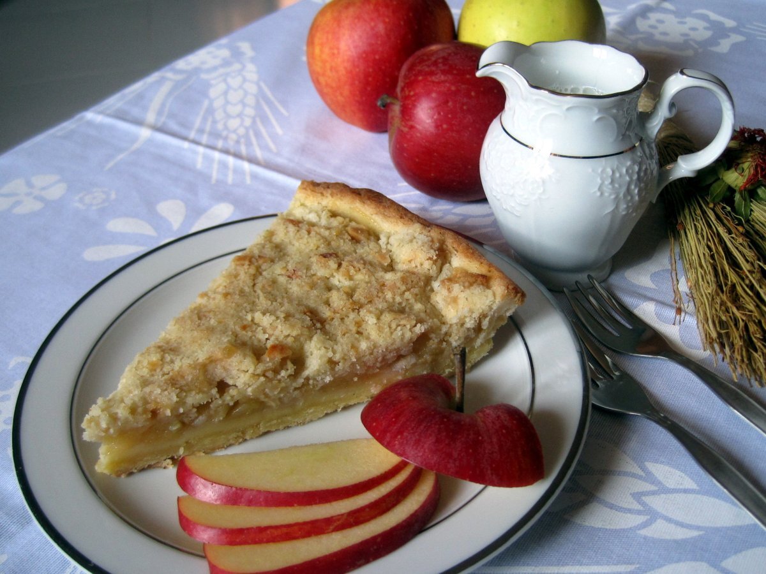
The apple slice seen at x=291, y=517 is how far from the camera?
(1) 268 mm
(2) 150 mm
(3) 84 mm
(1)
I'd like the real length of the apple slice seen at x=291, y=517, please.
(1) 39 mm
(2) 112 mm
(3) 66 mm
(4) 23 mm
(3)
